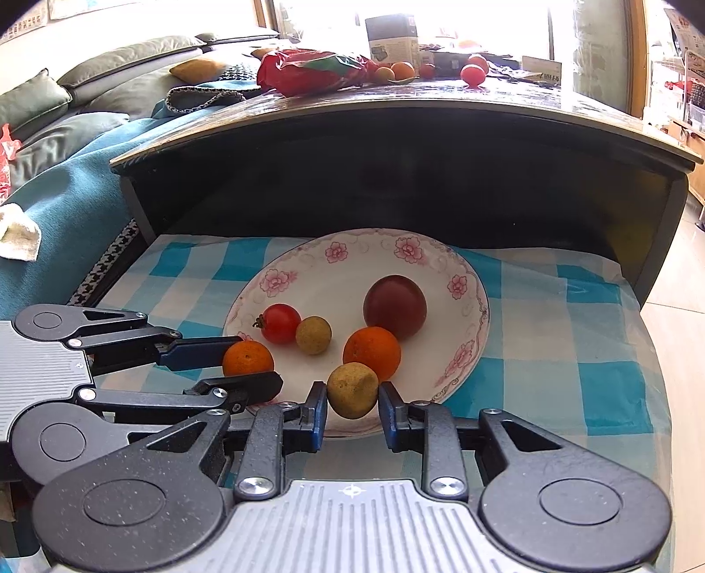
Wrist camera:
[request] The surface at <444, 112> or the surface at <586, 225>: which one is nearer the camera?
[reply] The surface at <444, 112>
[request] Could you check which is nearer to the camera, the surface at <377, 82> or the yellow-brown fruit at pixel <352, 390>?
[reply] The yellow-brown fruit at pixel <352, 390>
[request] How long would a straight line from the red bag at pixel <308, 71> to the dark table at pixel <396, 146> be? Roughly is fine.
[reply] 5 in
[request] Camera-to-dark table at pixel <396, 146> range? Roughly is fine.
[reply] 9 in
